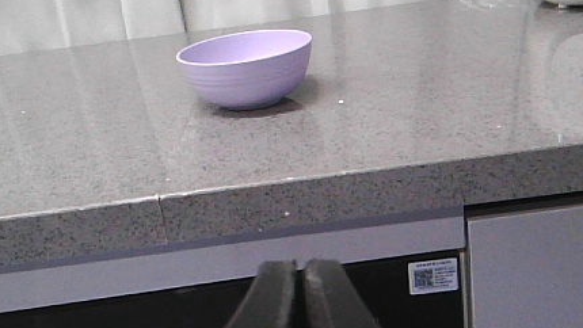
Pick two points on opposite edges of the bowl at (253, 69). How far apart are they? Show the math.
Physical size ~ 11.4 cm
Endpoints: (186, 78), (307, 63)
Size in the image = sqrt((307 - 186)**2 + (78 - 63)**2) = 122 px
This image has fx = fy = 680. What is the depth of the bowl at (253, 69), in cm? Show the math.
Distance from the camera = focal length * physical size / size in the image = 680 * 11.4 / 122 = 63.5 cm
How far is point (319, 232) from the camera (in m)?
0.526
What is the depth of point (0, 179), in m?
0.569
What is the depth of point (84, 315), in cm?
54.5
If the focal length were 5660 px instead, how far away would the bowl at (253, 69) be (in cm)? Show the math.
Distance from the camera = focal length * physical size / size in the image = 5660 * 11.4 / 122 = 528.9 cm
